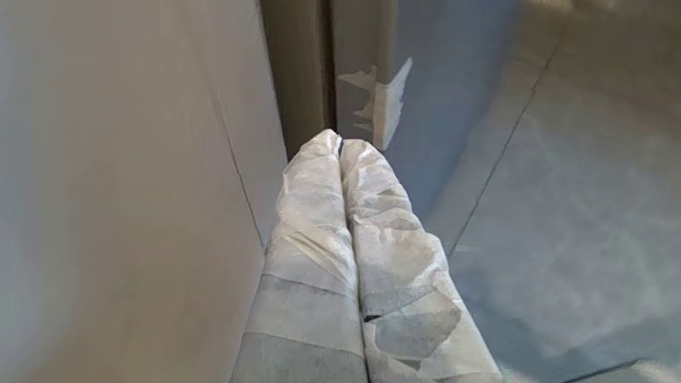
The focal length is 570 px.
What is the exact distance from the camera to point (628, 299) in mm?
1080

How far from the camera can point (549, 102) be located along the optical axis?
1275 mm

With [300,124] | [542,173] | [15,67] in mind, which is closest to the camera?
[15,67]

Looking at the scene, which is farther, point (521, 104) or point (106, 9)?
point (521, 104)

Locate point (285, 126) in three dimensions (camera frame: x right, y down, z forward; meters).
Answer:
(-0.057, -0.064, 0.563)

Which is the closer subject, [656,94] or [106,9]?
[106,9]

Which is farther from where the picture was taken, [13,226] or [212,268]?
[212,268]

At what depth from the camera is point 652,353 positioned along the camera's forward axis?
3.396 feet

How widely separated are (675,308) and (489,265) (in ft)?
1.068

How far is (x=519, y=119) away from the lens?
1256 millimetres

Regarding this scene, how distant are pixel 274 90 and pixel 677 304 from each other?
934 mm

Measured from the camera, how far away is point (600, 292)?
42.82 inches

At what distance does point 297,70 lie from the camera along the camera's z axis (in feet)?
1.614

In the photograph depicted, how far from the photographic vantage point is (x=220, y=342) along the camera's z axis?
0.619 meters

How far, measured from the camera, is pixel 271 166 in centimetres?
54.2

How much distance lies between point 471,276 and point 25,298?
921mm

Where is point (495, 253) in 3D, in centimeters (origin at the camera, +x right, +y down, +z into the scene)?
(29.3, 12.0, 112.9)

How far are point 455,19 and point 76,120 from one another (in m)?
0.408

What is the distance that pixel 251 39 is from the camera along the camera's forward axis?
0.404m

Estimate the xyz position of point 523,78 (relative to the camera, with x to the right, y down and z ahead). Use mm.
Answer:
(400, -250, 1301)

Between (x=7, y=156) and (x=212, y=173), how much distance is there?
0.200 meters

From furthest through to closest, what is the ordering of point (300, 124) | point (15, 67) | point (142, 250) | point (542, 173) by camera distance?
point (542, 173) > point (300, 124) > point (142, 250) > point (15, 67)

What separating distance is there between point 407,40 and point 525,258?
2.547 ft
